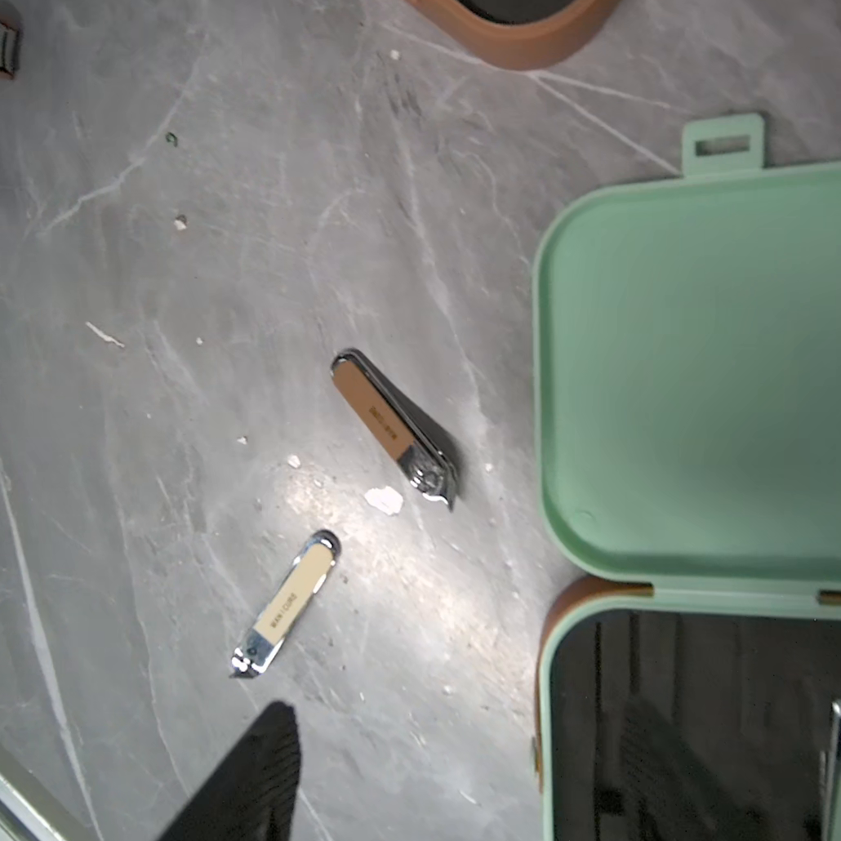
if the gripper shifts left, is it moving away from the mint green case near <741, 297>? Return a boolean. true
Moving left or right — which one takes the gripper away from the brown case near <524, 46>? left
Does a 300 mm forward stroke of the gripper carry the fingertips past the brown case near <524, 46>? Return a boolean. true
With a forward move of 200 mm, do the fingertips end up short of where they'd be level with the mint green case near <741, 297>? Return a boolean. false
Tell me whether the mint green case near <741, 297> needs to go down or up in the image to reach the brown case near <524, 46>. up
